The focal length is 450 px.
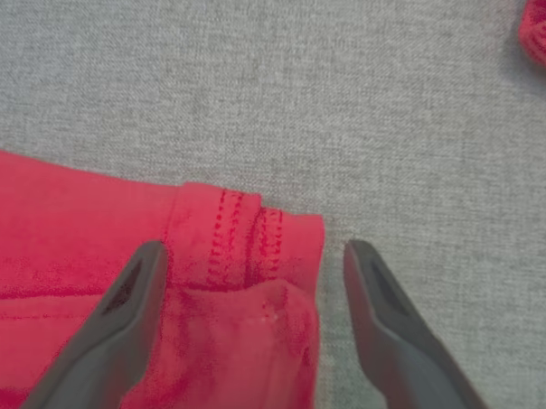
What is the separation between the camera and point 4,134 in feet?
0.438

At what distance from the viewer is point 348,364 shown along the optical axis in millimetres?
125

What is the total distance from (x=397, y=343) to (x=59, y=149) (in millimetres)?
110

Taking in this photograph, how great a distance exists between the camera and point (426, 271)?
12.9 centimetres

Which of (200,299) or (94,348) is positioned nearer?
(94,348)

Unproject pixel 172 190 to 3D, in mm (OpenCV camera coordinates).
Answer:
(-29, -4, 127)

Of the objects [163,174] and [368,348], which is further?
[163,174]

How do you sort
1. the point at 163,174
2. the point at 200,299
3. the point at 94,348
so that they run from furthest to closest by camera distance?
the point at 163,174 > the point at 200,299 > the point at 94,348

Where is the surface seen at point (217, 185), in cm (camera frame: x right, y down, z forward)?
(-1.6, -0.5, 13.0)

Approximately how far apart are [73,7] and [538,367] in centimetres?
17.5

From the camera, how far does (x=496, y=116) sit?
0.135 m

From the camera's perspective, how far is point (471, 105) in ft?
0.443

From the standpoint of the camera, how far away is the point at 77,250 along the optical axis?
0.118 meters

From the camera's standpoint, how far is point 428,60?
137mm

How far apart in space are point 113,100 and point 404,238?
0.096m

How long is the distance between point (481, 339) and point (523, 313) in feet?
0.045

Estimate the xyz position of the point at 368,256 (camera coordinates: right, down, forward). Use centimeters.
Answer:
(2.1, 1.2, 9.9)

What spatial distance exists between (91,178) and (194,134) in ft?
0.108

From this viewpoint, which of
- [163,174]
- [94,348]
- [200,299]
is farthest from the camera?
[163,174]

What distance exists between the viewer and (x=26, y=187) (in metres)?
0.124

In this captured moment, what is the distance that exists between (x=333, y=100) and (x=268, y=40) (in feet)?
0.091

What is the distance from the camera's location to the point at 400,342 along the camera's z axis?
78 millimetres
